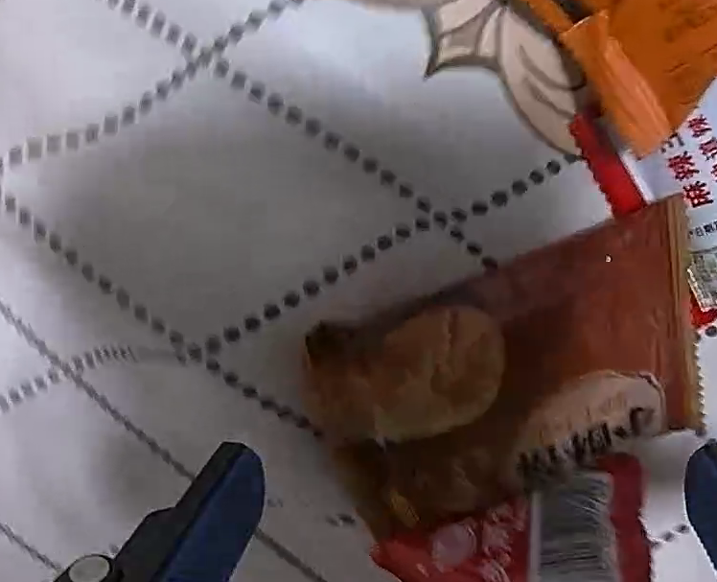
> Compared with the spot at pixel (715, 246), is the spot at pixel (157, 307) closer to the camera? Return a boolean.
False
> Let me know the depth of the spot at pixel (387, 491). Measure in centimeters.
12 centimeters
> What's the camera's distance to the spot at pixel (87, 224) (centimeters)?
12 centimeters
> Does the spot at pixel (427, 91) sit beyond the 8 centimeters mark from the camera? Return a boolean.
True
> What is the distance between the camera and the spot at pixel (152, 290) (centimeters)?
12 centimeters
